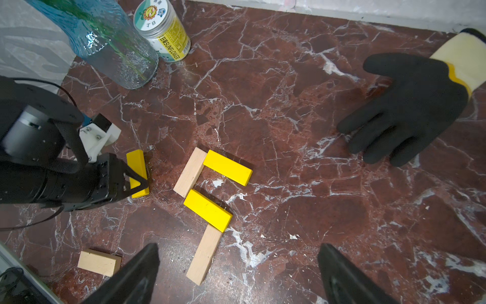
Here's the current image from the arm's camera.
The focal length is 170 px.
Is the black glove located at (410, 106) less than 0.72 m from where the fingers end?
yes
